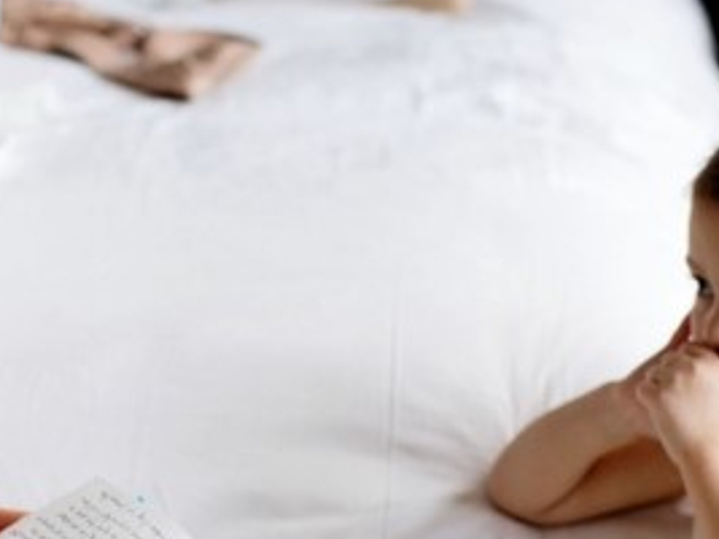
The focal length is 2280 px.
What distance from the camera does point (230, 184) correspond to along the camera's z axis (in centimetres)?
216

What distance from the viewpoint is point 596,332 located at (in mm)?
1874

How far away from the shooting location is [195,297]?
1.92 meters

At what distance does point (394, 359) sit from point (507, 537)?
0.69 ft

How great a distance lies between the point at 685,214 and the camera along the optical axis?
2227 mm

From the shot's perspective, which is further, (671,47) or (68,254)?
(671,47)

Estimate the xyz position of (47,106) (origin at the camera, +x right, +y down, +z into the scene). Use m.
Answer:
(-0.32, -0.17, 2.36)

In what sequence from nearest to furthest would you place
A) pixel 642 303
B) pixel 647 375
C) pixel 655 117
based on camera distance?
pixel 647 375 < pixel 642 303 < pixel 655 117

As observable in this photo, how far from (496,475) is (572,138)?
648mm

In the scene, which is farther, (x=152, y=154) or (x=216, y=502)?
(x=152, y=154)

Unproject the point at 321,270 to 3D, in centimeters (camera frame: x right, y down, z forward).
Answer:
(-3, 0, 196)

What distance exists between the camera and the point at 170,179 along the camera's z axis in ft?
7.13

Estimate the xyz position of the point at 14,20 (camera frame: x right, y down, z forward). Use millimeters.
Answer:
(-387, -280, 2558)

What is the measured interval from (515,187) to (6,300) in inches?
19.6

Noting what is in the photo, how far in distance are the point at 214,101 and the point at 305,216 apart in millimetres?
341

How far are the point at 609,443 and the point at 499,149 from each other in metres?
0.62

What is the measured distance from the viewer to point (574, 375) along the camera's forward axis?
6.00 ft

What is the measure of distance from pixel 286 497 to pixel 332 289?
0.27 metres

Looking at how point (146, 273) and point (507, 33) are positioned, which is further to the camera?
point (507, 33)

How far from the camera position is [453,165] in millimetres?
2177

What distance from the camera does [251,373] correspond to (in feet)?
5.95

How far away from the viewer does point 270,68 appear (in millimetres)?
2474

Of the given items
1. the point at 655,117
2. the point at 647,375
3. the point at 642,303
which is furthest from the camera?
the point at 655,117
